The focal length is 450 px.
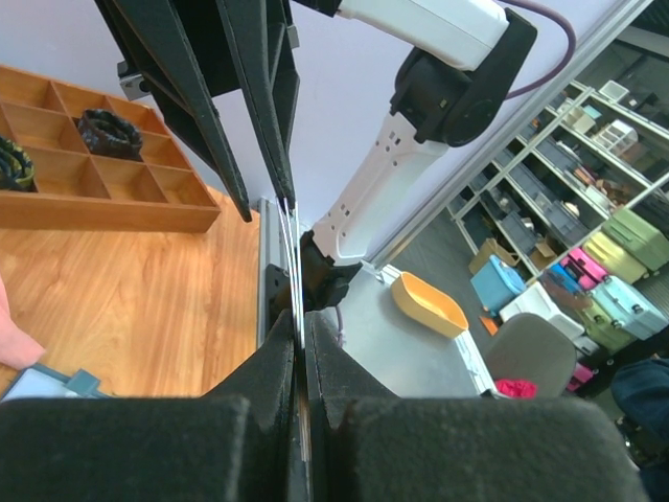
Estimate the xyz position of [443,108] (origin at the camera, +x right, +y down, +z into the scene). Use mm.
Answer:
(103, -135, 436)

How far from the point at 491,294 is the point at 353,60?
11.490ft

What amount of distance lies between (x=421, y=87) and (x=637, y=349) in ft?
13.844

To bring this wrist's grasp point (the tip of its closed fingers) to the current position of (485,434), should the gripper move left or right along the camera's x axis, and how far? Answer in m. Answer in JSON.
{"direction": "right", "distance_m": 0.021}

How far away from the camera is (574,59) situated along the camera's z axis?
0.789 m

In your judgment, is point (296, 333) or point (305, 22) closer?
point (296, 333)

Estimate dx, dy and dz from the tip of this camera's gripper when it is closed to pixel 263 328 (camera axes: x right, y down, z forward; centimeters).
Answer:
(-8.9, 8.8, 47.5)

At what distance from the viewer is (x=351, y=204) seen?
1.748 ft

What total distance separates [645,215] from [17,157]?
15.109 ft

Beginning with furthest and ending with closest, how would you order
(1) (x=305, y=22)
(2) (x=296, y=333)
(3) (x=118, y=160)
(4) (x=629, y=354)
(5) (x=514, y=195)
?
(5) (x=514, y=195) > (4) (x=629, y=354) > (1) (x=305, y=22) > (3) (x=118, y=160) > (2) (x=296, y=333)

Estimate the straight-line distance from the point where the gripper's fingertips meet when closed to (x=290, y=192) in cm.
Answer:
4.0

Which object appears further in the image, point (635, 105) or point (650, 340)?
point (635, 105)

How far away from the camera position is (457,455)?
3.1 centimetres

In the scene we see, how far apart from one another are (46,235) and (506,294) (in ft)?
12.478

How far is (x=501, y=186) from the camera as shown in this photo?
5319 millimetres

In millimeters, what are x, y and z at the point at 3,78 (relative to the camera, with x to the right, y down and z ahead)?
(-439, -228, 567)

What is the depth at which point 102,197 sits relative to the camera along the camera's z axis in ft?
1.763

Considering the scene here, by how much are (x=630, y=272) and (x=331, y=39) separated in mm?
4091

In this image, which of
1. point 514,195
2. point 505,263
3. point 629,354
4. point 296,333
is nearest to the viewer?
point 296,333

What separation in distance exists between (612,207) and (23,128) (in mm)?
4589

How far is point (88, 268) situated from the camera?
19.52 inches

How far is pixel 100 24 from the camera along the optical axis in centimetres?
68.1

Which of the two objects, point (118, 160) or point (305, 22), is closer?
point (118, 160)

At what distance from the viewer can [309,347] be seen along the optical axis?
0.104 meters

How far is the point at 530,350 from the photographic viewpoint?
5.526 ft

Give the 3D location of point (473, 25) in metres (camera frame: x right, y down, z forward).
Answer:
(0.112, -0.182, 0.373)

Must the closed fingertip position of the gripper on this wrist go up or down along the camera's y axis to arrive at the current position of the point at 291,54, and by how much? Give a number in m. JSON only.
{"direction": "up", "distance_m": 0.104}
